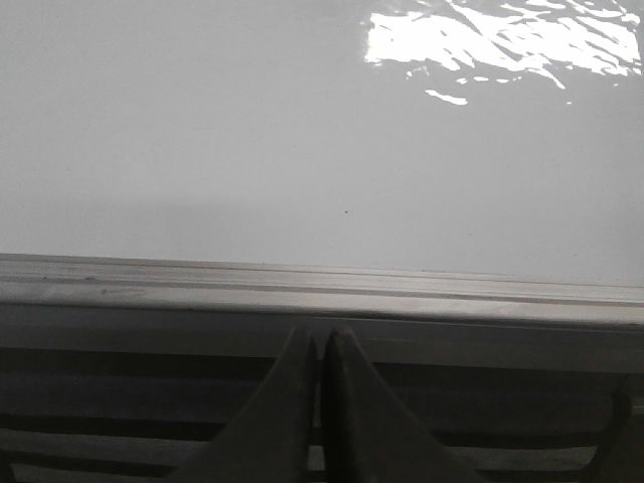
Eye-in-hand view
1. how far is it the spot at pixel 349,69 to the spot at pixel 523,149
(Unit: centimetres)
around 8.4 centimetres
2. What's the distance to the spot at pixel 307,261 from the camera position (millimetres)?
around 212 millimetres
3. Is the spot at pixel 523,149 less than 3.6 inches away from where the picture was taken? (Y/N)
N
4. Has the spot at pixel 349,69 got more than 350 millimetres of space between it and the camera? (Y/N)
N
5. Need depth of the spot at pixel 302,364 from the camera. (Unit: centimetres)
around 9.3 centimetres
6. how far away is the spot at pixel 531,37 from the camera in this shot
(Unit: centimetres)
around 22.4 centimetres
